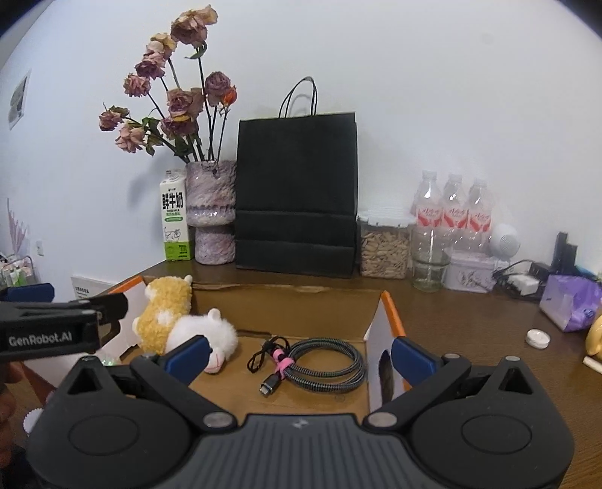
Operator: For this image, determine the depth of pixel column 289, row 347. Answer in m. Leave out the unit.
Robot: 0.295
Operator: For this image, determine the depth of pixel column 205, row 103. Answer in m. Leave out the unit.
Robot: 0.467
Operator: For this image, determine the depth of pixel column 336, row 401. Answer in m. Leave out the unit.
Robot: 0.241
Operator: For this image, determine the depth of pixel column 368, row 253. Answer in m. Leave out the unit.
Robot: 0.547
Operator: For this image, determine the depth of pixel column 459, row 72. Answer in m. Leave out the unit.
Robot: 0.454
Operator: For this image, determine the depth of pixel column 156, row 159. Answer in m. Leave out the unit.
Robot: 0.713
